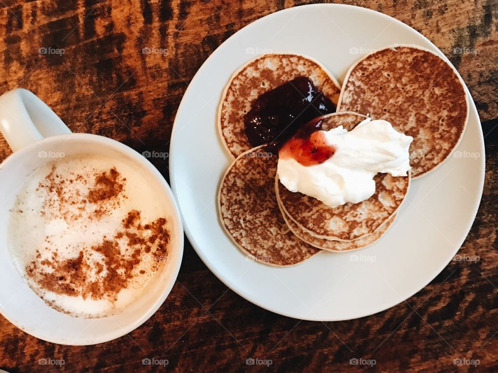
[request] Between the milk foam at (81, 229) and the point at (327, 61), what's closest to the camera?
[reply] The milk foam at (81, 229), it seems.
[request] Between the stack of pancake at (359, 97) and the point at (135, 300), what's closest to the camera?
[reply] The point at (135, 300), it seems.
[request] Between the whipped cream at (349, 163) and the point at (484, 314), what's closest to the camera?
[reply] The whipped cream at (349, 163), it seems.
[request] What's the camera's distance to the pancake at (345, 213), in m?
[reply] Somewhere near 0.376 meters.
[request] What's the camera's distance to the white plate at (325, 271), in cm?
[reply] Looks like 37.9 centimeters.
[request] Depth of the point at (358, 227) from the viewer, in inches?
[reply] Close to 14.8 inches.
